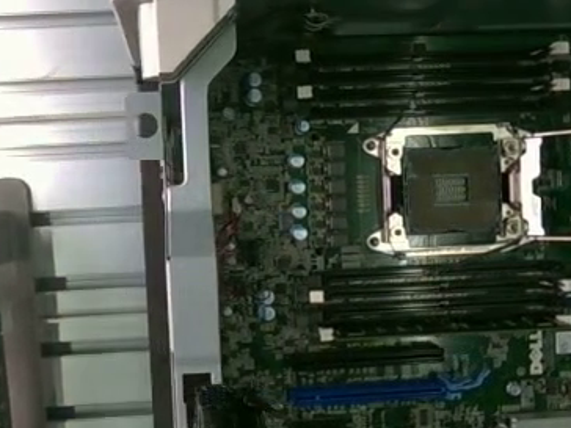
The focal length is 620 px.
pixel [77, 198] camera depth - 36cm
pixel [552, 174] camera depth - 39cm
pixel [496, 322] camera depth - 38cm
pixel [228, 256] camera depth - 35cm
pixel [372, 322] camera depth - 37cm
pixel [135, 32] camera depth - 23cm
